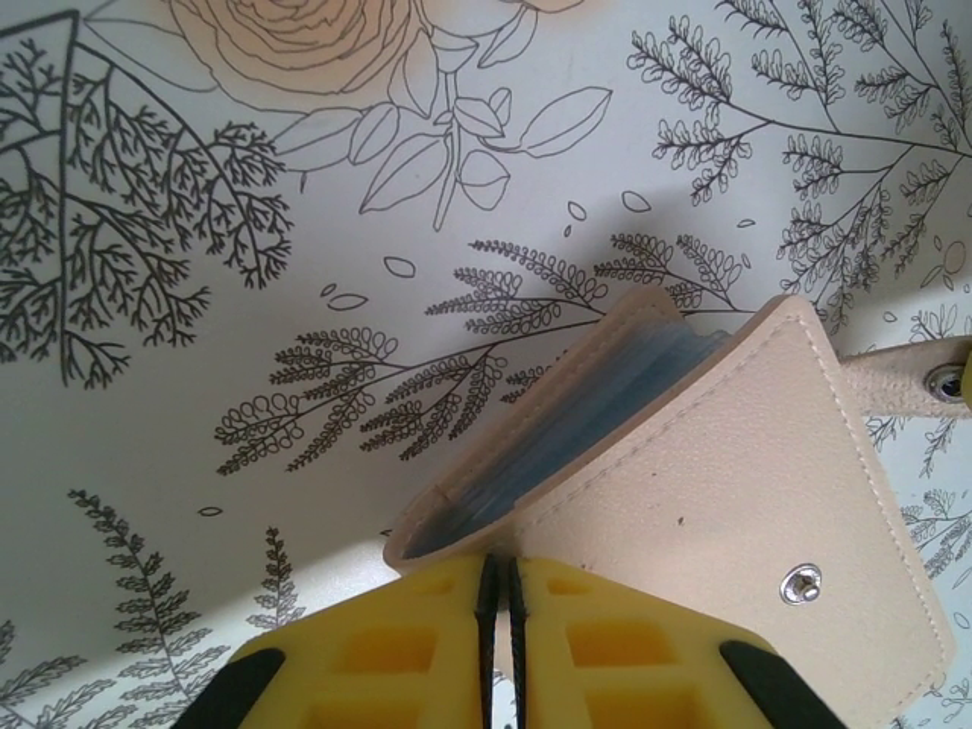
Is the card holder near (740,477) left or right of the robot hand? Answer in JSON.

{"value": "right"}

by how far is the card holder above or below the gripper axis in the wrist cam image
Measure in cm. Answer in JSON. Count down as positive.

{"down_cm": -1.2}

Forward distance along the gripper's axis, fingertips to the card holder, in cm? Answer in JSON.

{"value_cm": 1.1}

